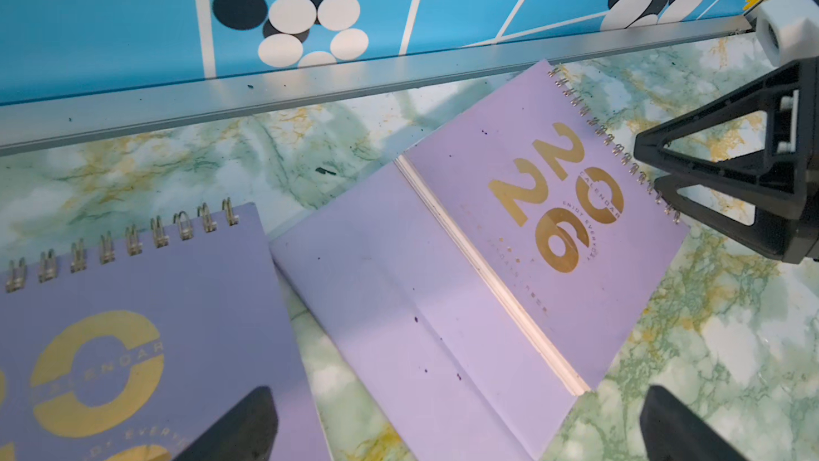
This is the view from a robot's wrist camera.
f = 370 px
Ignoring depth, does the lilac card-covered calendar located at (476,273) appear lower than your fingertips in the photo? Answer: no
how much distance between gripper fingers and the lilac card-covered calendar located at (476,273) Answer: around 108 mm
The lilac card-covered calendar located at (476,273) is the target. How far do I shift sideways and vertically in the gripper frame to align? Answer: right by 14 mm, down by 39 mm
